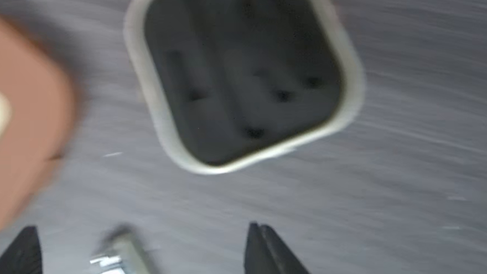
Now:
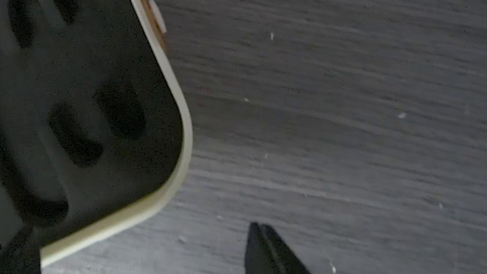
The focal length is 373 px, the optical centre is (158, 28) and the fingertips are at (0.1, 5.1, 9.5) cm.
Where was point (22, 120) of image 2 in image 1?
[243, 74]
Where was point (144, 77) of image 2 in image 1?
[319, 54]
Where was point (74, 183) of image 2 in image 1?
[274, 114]
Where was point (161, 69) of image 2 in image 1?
[334, 46]
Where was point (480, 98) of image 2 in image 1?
out of view
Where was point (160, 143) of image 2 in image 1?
[328, 94]
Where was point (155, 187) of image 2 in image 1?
[328, 119]
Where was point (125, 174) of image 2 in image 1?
[305, 111]
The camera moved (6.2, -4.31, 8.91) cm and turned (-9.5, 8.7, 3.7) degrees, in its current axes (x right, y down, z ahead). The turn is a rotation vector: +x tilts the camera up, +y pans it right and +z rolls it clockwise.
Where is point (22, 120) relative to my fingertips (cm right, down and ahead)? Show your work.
Same point in image 1: (243, 74)
Lens distortion: small
Without the rotation = (243, 74) rotated by (9.5, -8.7, -3.7) degrees = (185, 8)
Parallax in x = 185 - 22 = 163 px
Pixels from centre = 185 - 158 = 27 px
Depth = (focal length * move right - pixels from centre * move ahead) / parallax = (373 * 6.2 - 27 * 8.91) / 163 = (2312.6 - 240.57) / 163 = 2072.03 / 163 = 12.7 cm
Right of the camera ~ -4.6 cm
Down from the camera ~ 2.9 cm
Offset = (right, down, depth) - fingertips = (-4.6, 2.9, 12.7) - (0.1, 5.1, 9.5) = (-4.7, -2.2, 3.2) cm
Is that point where the fingertips would close? no
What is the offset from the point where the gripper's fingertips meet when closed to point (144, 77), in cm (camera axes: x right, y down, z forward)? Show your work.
Same point in image 1: (319, 54)
Lens distortion: small
Without the rotation = (319, 54) rotated by (9.5, -8.7, -3.7) degrees = (255, -16)
Parallax in x = 255 - 144 = 111 px
Pixels from centre = 255 - 158 = 97 px
Depth = (focal length * move right - pixels from centre * move ahead) / parallax = (373 * 6.2 - 97 * 8.91) / 111 = (2312.6 - 864.27) / 111 = 1448.33 / 111 = 13.0 cm
Right of the camera = (x - centre x) * depth / focal length = (144 - 158) * 13.0 / 373 = -0.5 cm
Down from the camera = (y - centre y) * depth / focal length = (77 - 28) * 13.0 / 373 = 1.7 cm
Offset = (right, down, depth) - fingertips = (-0.5, 1.7, 13.0) - (0.1, 5.1, 9.5) = (-0.6, -3.4, 3.5) cm
Is that point where the fingertips would close? no
